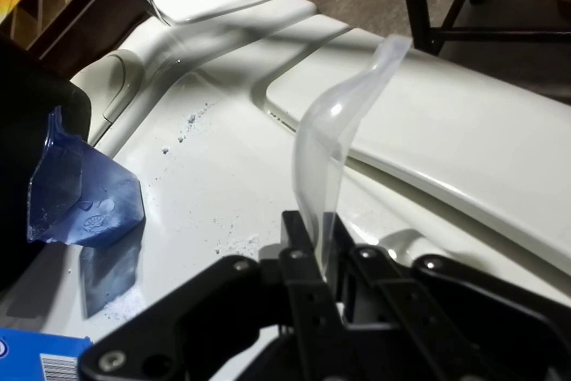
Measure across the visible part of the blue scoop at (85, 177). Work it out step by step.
True span ≈ 8.5 cm
Edges: (34, 173), (139, 183)
Apparent span = √((139 - 34)² + (183 - 173)²) = 105 px
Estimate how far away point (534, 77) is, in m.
1.082
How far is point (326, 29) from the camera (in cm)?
37.7
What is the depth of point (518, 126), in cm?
23.5
